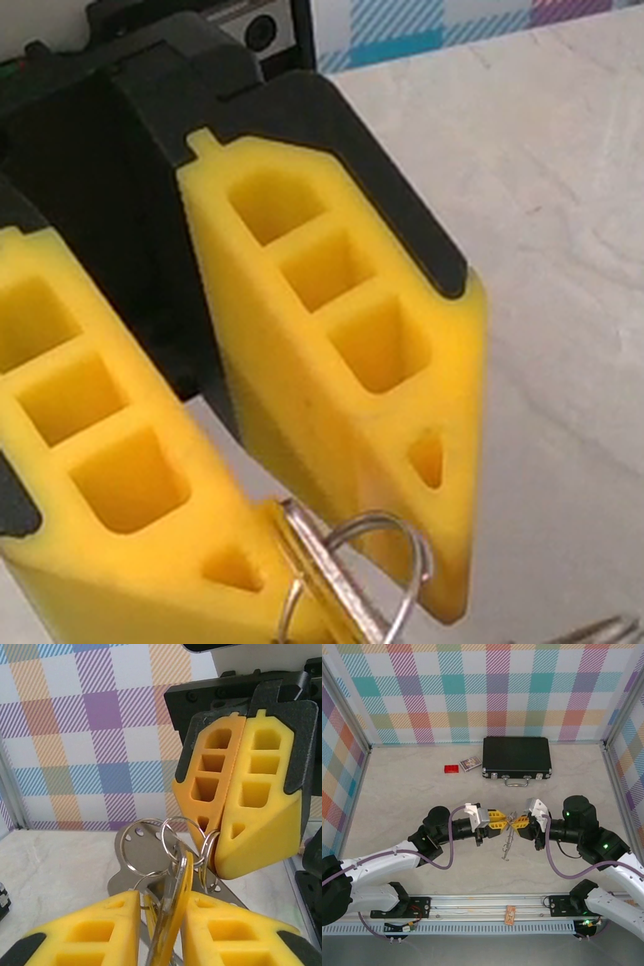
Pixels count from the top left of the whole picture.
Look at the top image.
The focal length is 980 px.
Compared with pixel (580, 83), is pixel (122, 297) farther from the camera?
No.
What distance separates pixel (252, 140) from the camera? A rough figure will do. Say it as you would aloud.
Five inches.
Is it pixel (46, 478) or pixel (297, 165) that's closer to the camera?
Pixel (46, 478).
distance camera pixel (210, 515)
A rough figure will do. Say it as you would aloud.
Four inches.
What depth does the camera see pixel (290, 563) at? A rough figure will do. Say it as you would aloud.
Four inches.
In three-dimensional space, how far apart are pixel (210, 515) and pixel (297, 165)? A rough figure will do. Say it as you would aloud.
Two inches.
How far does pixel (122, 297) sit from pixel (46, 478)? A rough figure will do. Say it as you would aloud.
Two inches.
